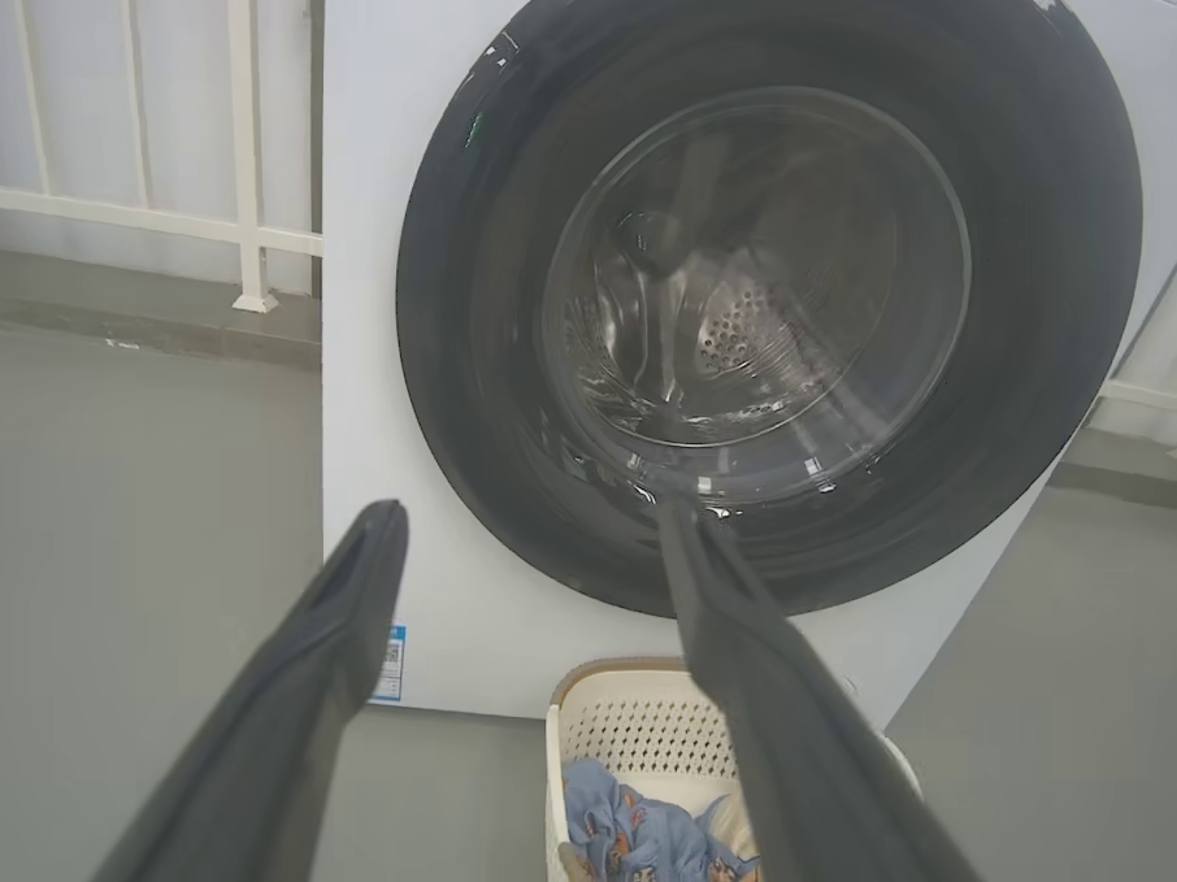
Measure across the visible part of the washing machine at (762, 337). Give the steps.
True span ≈ 52.7 cm
Endpoints: (324, 337), (1129, 337)
Span in pixels = 1129 - 324 = 805 px
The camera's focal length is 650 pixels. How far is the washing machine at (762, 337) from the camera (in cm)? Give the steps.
Distance from the camera = focal length * true span / span in pixels = 650 * 52.7 / 805 = 42.6 cm
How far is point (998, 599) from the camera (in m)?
0.981
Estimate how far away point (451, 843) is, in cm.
52.9
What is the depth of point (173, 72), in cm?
102.8
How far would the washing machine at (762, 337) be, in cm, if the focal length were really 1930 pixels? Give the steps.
Distance from the camera = focal length * true span / span in pixels = 1930 * 52.7 / 805 = 126.3 cm
